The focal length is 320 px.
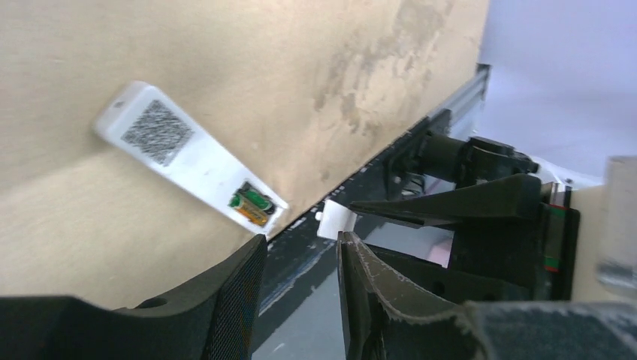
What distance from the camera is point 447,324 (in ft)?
0.127

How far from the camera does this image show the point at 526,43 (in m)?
0.582

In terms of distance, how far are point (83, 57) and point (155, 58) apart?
3.3 centimetres

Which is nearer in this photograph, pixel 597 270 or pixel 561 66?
pixel 597 270

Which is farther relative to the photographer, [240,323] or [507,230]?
[507,230]

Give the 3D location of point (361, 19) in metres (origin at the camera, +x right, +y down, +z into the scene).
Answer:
(0.035, -0.152, 0.297)

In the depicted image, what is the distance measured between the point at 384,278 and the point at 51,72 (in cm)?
16.6

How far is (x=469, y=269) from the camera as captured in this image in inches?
7.14

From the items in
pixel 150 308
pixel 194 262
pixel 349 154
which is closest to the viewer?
pixel 150 308

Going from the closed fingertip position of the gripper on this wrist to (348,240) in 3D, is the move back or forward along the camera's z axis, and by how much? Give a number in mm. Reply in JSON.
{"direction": "back", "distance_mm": 19}

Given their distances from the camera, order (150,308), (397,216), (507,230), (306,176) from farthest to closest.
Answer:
(306,176) → (397,216) → (507,230) → (150,308)

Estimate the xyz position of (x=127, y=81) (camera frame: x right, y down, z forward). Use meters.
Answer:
(-0.103, -0.053, 0.167)

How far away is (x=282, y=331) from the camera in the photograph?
1.182 feet

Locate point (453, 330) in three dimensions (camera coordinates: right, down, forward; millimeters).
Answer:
(15, 17, 37)

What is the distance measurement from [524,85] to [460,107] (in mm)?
147

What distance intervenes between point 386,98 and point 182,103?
25.2 cm

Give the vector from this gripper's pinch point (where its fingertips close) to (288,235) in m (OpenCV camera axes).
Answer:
(-0.026, 0.028, 0.172)

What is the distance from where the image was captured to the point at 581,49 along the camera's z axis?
21.11 inches

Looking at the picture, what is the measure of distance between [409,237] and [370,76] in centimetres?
30.4

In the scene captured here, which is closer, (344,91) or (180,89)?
(180,89)

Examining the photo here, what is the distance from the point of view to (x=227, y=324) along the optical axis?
0.077 meters

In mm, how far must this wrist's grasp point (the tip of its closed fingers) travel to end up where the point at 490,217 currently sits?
92

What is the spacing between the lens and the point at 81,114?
15.6 cm

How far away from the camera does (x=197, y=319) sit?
0.059 meters

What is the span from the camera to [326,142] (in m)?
0.320

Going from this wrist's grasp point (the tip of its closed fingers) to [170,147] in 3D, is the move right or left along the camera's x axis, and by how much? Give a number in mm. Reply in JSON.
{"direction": "left", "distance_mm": 75}

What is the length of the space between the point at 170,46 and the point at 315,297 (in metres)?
0.315
